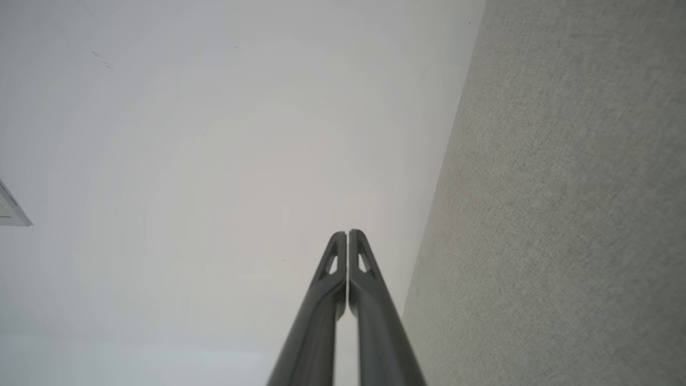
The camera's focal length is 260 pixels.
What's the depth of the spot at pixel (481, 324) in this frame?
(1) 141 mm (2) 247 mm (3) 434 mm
2
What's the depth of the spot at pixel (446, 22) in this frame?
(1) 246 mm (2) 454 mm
2
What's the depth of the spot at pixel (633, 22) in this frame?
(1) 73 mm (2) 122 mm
2
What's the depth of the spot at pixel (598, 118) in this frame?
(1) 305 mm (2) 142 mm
2
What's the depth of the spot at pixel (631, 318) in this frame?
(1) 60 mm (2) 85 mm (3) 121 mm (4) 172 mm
3
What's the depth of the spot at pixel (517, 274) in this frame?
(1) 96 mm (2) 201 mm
2
